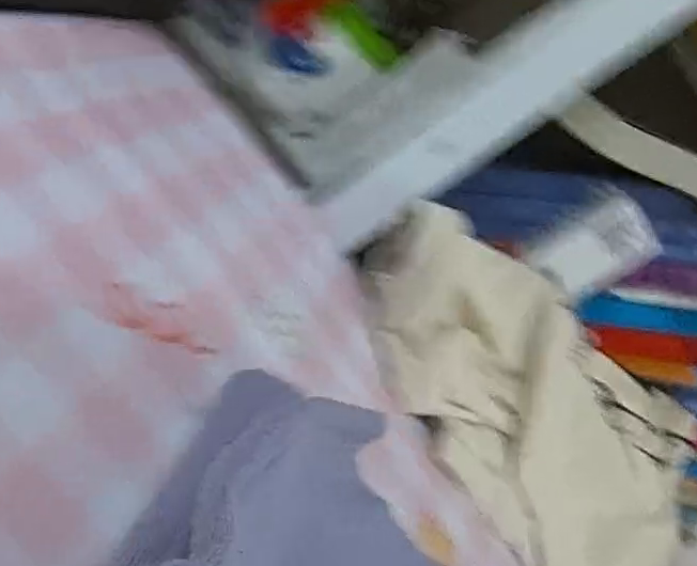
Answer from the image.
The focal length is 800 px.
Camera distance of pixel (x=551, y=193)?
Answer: 23.5 inches
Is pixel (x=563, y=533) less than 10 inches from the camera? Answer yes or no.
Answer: No
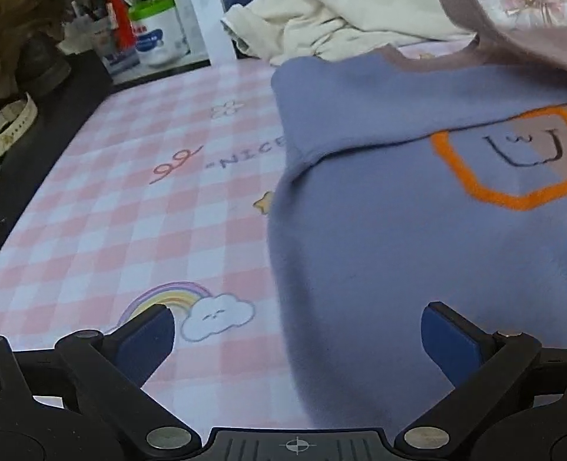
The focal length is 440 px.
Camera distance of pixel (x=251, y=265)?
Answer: 11.0 inches
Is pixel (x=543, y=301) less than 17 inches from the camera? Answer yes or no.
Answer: Yes
